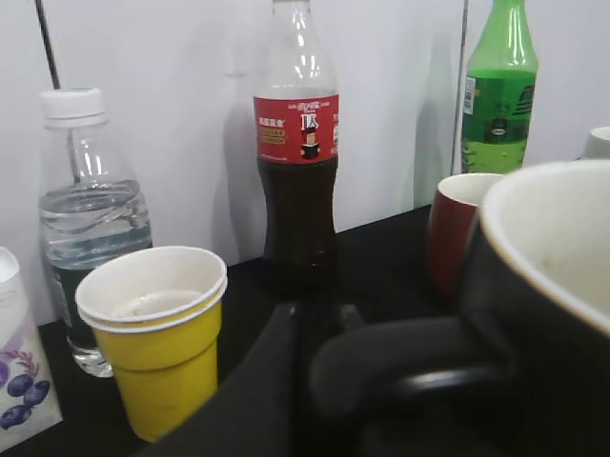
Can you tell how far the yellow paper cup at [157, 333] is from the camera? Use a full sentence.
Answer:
Measured from the camera, the yellow paper cup at [157, 333] is 21.4 cm away.
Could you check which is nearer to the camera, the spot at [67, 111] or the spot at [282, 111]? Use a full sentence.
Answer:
Between the spot at [67, 111] and the spot at [282, 111], the one more in the foreground is the spot at [67, 111].
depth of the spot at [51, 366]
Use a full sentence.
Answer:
From the look of it, the spot at [51, 366] is 30.6 cm from the camera.
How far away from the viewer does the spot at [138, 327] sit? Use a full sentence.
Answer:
Seen from the camera, the spot at [138, 327] lies at a depth of 21.1 cm.
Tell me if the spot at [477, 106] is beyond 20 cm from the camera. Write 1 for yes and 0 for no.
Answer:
1
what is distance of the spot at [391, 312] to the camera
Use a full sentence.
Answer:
The spot at [391, 312] lies at roughly 34.4 cm from the camera.
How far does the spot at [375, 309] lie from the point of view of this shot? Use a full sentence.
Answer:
From the look of it, the spot at [375, 309] is 34.7 cm from the camera.
